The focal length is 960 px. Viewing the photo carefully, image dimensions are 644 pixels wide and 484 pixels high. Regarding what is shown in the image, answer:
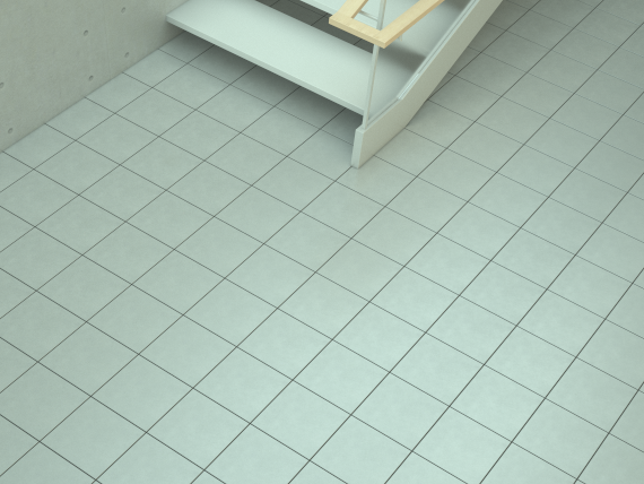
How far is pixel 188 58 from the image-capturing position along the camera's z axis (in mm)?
6210

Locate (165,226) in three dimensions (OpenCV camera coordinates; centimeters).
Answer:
(-80, -7, 508)

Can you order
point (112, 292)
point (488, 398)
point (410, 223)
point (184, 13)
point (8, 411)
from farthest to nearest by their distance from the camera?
point (184, 13)
point (410, 223)
point (112, 292)
point (488, 398)
point (8, 411)

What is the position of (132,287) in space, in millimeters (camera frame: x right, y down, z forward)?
(-919, 218, 4731)

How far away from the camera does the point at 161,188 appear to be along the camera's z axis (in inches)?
209

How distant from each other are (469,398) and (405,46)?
1.99 meters

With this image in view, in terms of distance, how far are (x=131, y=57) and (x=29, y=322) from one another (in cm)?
213

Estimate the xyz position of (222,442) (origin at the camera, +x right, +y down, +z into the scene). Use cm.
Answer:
(-43, 85, 407)

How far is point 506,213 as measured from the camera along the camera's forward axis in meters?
5.40

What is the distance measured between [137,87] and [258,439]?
8.63ft

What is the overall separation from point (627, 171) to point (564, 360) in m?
1.56

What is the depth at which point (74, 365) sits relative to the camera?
433cm

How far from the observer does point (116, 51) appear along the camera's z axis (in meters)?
5.94

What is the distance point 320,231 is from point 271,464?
4.96 ft

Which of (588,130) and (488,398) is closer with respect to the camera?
(488,398)

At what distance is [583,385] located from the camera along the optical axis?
14.8 feet

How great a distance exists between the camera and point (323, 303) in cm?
476

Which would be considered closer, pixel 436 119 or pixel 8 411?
pixel 8 411

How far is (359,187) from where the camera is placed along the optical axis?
5450mm

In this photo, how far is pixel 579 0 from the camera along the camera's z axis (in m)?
7.09

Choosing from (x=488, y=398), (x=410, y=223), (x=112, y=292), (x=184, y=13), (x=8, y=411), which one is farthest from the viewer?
(x=184, y=13)

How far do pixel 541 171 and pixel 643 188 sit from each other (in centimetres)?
56

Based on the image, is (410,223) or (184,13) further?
(184,13)
